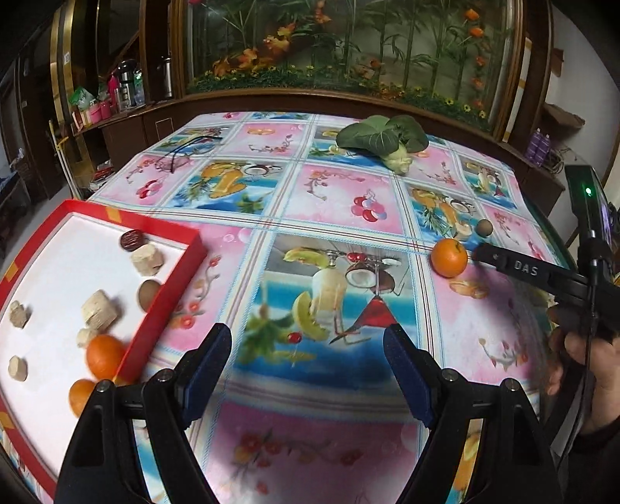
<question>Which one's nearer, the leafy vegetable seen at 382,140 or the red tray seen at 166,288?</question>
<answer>The nearer one is the red tray.</answer>
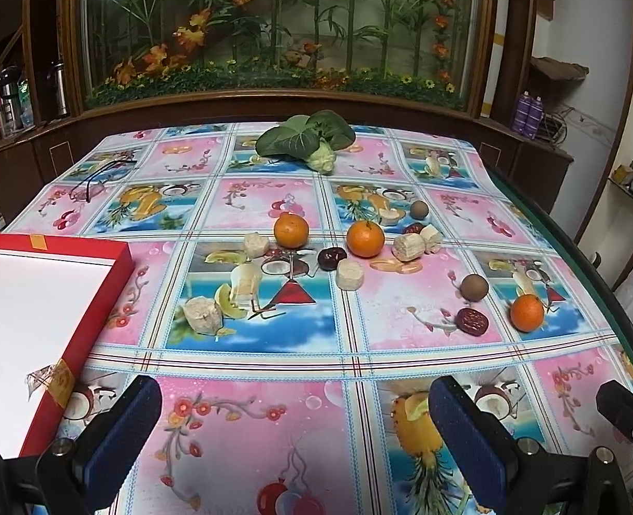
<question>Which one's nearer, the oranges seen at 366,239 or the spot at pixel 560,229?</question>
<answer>The nearer one is the oranges seen at 366,239.</answer>
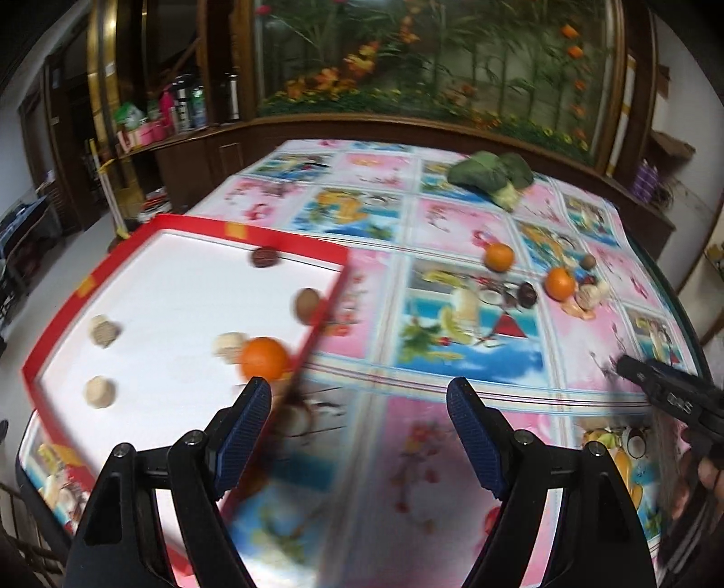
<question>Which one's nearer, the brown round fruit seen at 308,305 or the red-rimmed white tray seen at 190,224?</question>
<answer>The nearer one is the brown round fruit.</answer>
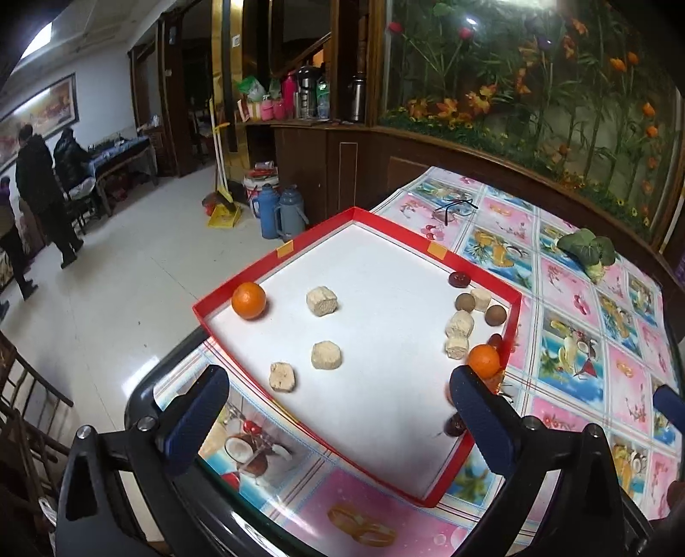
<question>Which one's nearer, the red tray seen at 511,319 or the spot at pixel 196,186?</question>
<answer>The nearer one is the red tray seen at 511,319.</answer>
